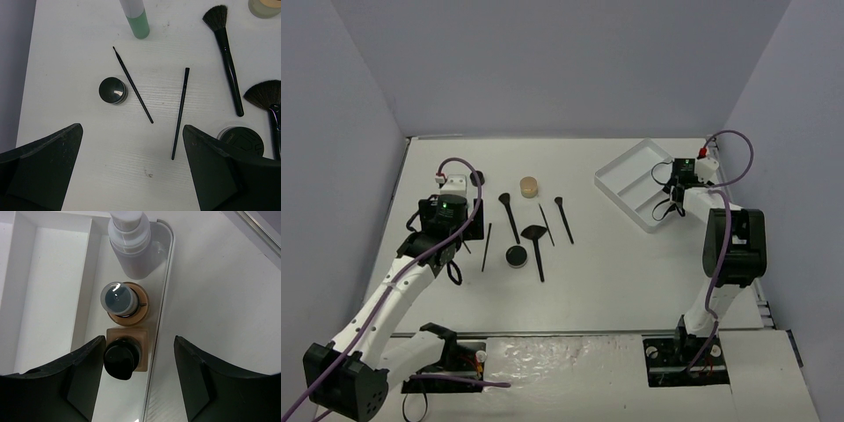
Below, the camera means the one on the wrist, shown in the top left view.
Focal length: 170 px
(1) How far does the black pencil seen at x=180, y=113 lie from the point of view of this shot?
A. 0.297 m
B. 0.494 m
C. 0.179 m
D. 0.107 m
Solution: A
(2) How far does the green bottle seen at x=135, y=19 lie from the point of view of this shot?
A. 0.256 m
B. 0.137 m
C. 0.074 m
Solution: A
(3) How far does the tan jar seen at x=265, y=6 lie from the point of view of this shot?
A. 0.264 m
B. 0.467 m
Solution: A
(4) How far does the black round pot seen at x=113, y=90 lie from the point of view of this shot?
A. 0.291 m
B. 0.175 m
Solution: A
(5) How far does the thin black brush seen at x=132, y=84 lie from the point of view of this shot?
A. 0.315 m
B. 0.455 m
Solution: A
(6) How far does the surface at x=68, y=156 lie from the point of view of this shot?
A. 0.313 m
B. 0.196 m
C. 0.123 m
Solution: C
